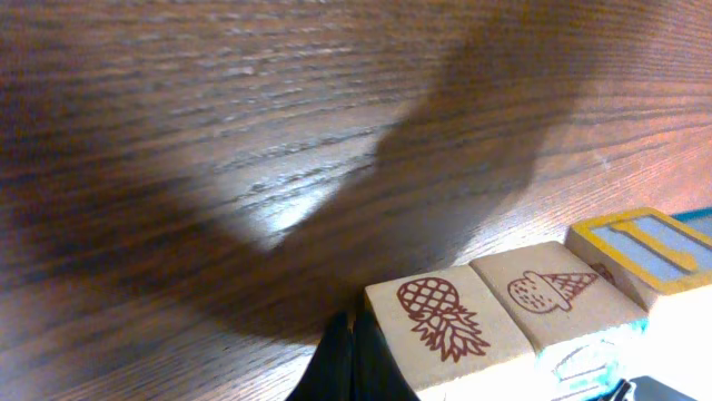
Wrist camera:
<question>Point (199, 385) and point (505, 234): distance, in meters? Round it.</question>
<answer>0.11 m</answer>
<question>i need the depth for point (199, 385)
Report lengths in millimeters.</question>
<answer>76 mm</answer>
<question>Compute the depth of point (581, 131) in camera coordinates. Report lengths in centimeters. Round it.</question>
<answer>14 cm</answer>
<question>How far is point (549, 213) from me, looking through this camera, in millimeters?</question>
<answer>151 mm</answer>
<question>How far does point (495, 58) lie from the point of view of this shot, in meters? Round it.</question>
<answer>0.09 m</answer>
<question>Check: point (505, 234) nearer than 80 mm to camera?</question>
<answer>No</answer>
